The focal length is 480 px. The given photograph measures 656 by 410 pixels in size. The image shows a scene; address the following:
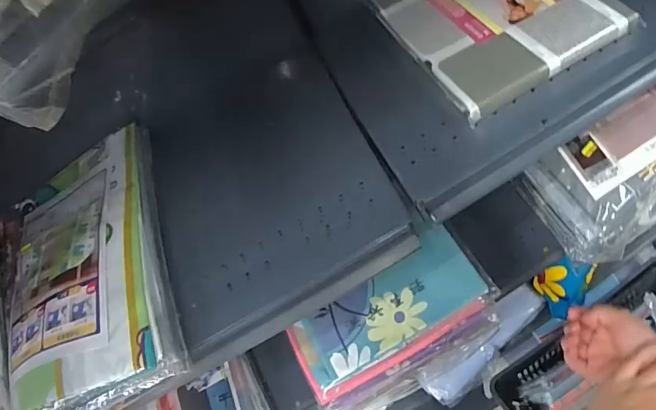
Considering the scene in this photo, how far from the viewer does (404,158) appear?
1.579 feet

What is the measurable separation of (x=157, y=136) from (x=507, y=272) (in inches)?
22.91

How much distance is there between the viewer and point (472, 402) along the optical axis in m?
1.16

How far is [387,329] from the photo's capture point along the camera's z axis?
25.09 inches

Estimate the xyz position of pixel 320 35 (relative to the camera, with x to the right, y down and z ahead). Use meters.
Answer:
(-0.017, -0.228, 0.625)

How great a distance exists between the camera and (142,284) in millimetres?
474

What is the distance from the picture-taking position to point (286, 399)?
0.76m

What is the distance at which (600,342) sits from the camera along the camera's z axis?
41.0cm

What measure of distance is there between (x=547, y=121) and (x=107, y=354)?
0.51 meters

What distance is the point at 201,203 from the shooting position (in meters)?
0.59

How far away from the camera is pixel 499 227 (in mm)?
707

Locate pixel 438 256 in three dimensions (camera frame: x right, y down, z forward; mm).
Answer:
(154, 73, 658)

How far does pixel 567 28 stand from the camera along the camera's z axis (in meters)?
0.45

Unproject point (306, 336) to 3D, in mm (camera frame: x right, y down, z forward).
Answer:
(-39, 192, 687)
